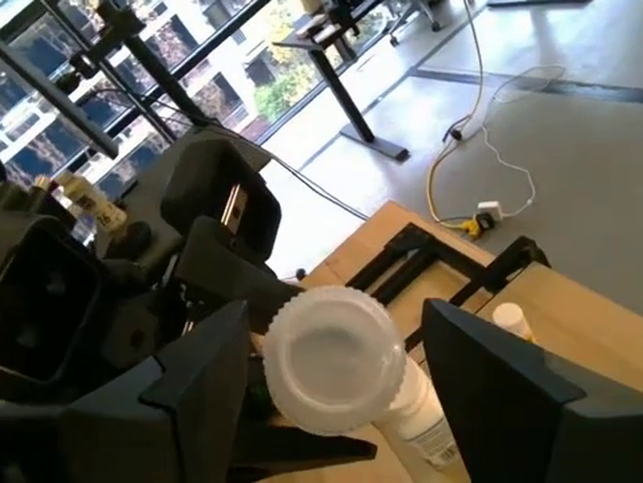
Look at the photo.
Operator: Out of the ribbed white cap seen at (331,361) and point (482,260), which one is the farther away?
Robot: Point (482,260).
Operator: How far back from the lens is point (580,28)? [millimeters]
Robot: Roughly 2239 millimeters.
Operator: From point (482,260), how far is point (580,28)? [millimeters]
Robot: Roughly 2267 millimeters.
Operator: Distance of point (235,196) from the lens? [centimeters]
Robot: Roughly 19.7 centimeters.
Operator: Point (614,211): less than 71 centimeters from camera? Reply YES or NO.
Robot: NO.
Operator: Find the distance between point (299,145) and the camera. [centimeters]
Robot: Roughly 309.4 centimeters.
